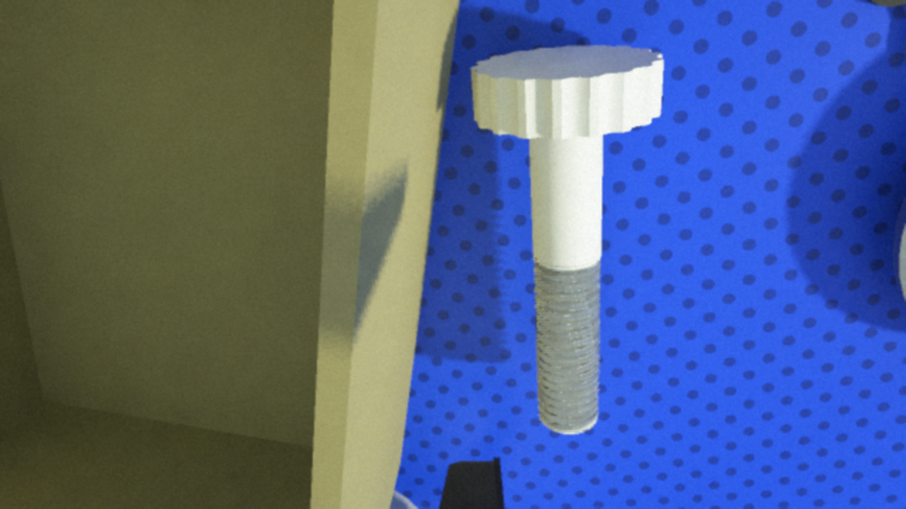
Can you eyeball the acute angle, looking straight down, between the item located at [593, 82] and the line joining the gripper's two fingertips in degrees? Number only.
87
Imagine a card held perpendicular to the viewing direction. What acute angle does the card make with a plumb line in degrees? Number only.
63
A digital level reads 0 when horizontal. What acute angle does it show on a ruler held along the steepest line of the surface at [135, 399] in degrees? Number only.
0
